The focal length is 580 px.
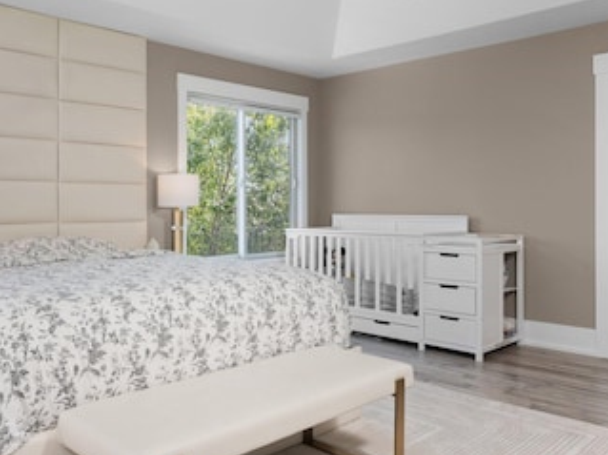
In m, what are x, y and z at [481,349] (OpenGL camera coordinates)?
(1.18, -0.84, -4.27)

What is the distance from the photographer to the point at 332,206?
240 inches

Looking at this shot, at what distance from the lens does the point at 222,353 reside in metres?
2.33

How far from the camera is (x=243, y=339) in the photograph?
243 centimetres

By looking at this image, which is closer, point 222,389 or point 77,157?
point 222,389

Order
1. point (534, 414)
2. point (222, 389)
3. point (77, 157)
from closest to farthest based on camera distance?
1. point (222, 389)
2. point (534, 414)
3. point (77, 157)

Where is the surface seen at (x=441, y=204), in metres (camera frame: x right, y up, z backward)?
(1.15, 0.20, -5.33)

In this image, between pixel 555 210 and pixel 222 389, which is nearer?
pixel 222 389

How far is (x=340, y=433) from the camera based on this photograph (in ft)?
9.34

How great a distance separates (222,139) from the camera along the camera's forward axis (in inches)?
206

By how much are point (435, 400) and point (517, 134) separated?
245 cm

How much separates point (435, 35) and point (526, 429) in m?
2.90

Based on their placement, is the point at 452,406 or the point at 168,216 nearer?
the point at 452,406

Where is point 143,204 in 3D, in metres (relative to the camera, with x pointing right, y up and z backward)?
(-1.25, 0.18, -4.35)

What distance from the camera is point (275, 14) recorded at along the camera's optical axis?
442 cm

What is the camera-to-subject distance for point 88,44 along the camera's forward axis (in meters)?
3.90

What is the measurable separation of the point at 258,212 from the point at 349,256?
3.70ft

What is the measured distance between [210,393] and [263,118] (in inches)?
157

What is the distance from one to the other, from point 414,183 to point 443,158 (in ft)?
1.13

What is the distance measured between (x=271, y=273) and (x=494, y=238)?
2252 mm

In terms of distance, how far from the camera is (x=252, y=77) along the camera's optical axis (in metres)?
5.32

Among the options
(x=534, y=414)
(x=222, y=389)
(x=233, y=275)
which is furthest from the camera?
(x=534, y=414)

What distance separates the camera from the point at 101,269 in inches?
111
